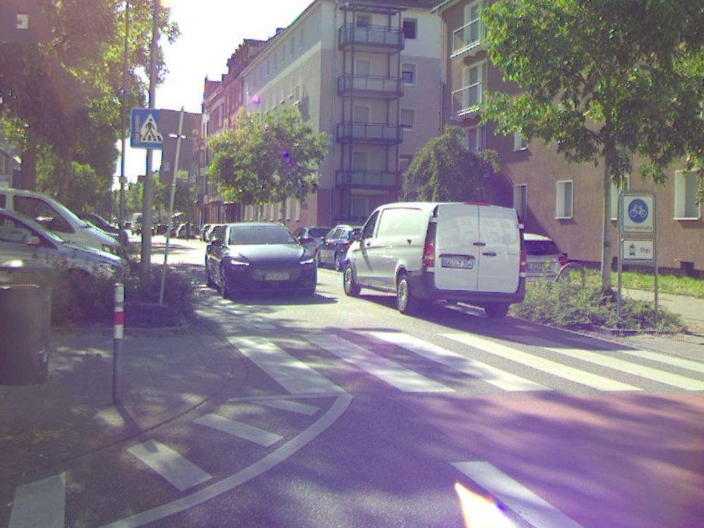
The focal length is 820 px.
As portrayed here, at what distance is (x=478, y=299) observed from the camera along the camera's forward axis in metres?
12.9

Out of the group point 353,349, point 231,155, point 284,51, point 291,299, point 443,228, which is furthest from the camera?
point 284,51

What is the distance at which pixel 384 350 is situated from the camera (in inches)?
388

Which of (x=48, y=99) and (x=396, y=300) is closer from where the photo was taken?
(x=48, y=99)

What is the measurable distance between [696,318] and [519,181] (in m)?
20.5

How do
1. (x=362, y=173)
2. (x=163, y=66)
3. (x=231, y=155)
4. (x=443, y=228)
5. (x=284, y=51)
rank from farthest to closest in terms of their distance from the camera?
1. (x=284, y=51)
2. (x=362, y=173)
3. (x=231, y=155)
4. (x=163, y=66)
5. (x=443, y=228)

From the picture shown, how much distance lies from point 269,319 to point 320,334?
1.75 metres

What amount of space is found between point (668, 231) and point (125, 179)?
53.0 feet

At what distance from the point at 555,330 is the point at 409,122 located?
4131cm

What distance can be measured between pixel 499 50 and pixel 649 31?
2.43 m

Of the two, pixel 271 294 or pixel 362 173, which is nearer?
pixel 271 294

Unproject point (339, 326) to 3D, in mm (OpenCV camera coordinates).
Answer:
(-193, 863, 12096)

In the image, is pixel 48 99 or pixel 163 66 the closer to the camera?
pixel 48 99

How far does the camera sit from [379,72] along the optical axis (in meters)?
51.7

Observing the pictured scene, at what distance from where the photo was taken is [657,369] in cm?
924

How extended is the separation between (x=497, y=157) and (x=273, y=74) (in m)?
31.5

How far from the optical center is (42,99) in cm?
1080

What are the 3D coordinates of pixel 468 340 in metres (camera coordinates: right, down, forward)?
(1.51, 0.96, 10.92)

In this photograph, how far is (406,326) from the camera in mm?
12197

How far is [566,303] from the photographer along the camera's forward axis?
13.9m

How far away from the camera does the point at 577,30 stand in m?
16.0

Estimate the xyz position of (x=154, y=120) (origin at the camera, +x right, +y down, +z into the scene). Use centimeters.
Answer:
(-296, -207, 1210)

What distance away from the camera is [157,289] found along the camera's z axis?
38.8ft
